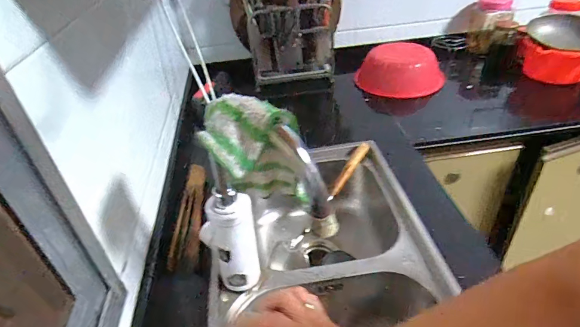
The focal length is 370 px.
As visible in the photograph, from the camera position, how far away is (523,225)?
1122mm

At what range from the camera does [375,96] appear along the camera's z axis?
3.598 ft

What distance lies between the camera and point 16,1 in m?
0.67

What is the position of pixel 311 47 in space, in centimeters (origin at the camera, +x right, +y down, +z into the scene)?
(6.7, -36.6, 116.1)

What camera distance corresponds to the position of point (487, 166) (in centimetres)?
99.5

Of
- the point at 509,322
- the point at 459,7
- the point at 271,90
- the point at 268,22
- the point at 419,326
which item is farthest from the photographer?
the point at 459,7

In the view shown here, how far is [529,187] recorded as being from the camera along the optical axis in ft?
3.45

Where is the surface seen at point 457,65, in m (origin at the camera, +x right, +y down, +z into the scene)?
(0.577, -0.337, 1.265)

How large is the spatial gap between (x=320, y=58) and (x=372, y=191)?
1.643ft

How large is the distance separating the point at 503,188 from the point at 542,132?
0.613 feet

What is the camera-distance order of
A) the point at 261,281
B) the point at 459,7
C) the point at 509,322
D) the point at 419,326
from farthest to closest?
the point at 459,7, the point at 261,281, the point at 419,326, the point at 509,322

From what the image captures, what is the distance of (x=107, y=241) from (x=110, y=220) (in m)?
0.03

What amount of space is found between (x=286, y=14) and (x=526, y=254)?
104.2 centimetres

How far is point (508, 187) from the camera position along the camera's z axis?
104.5cm

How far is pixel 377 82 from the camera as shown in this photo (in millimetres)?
1261

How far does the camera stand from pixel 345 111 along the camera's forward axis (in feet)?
4.36

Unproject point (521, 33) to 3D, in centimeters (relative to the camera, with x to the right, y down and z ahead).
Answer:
(71.6, -40.1, 113.6)

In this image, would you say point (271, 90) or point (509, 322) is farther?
point (271, 90)

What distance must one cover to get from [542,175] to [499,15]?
556 mm

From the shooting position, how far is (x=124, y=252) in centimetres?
53.1

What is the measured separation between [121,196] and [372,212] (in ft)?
2.03

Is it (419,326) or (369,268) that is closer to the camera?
(419,326)

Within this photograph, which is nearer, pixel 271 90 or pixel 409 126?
pixel 271 90
